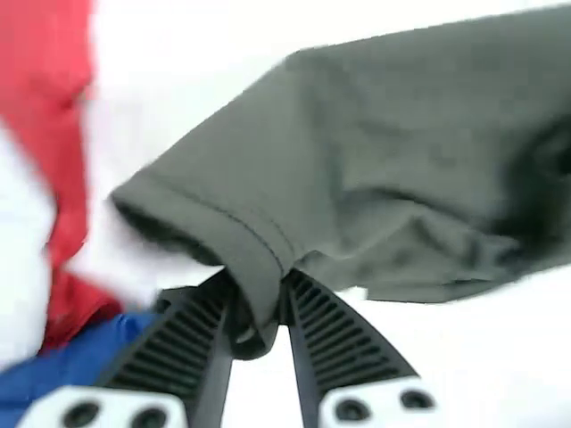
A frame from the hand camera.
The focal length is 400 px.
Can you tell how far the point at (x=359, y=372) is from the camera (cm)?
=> about 8.3 centimeters
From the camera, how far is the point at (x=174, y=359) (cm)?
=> about 8.8 centimeters
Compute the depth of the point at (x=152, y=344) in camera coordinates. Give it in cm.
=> about 9.0 centimeters
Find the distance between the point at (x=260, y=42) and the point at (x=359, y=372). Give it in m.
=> about 0.148 meters
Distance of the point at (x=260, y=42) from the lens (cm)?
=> about 18.0 centimeters
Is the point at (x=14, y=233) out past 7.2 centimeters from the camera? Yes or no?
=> yes
